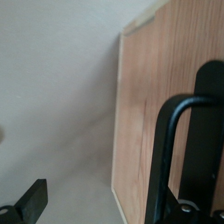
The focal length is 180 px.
**For the handle seen at [170, 140] and the table seen at [45, 69], whose distance to the camera is larger? Use a full sentence.**
Depth comparison of the handle seen at [170, 140] and the table seen at [45, 69]: the farther is the table.

**Identify whichever of the spot at [112, 127] and the top drawer seen at [148, 116] lies farther from the camera. Use a full sentence.**
Between the spot at [112, 127] and the top drawer seen at [148, 116], the one lying at greater depth is the spot at [112, 127].

**Which one is less deep in the scene, the spot at [134, 159] or the spot at [102, 44]? Use a full sentence.**
Measured from the camera, the closer of the spot at [134, 159] and the spot at [102, 44] is the spot at [134, 159].

**Identify whichever of the spot at [179, 124] and the spot at [158, 80] lies farther from the camera. Use a full sentence.**
Between the spot at [179, 124] and the spot at [158, 80], the one lying at greater depth is the spot at [158, 80].

**Length of the straight line joining the top drawer seen at [148, 116] and the handle seen at [170, 140]? Use a full sentence.**
The actual distance between the top drawer seen at [148, 116] and the handle seen at [170, 140] is close to 12.5 cm.

**What depth would a depth sensor at the camera report for the spot at [142, 187]? Answer in a sentence.**
The camera's distance to the spot at [142, 187] comes out to 24.0 cm.

**the depth at the spot at [3, 157]? Tell me briefly.**
The spot at [3, 157] sits 33.7 cm from the camera.

